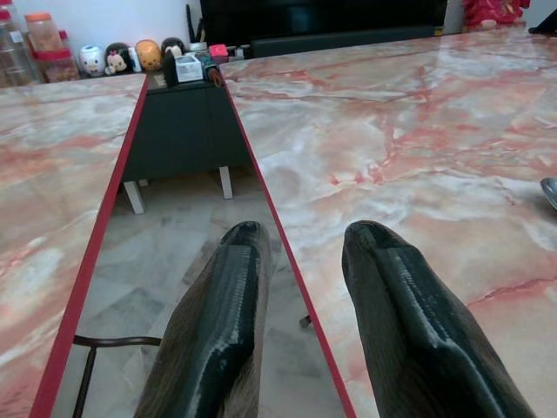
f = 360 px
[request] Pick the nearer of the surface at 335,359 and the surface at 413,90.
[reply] the surface at 335,359
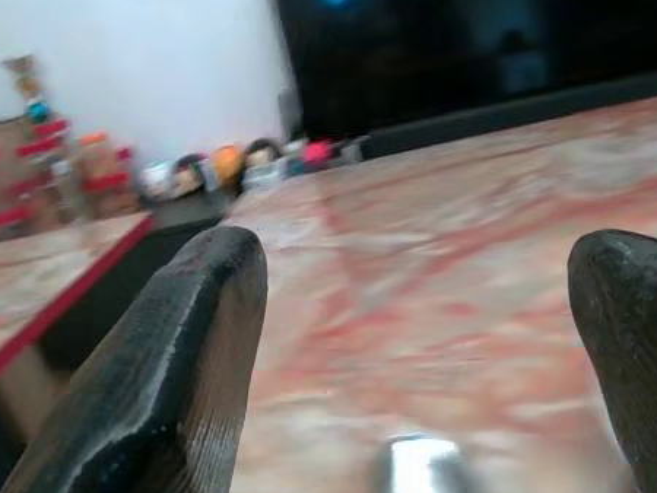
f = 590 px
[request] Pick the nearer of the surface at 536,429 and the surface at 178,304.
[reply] the surface at 178,304
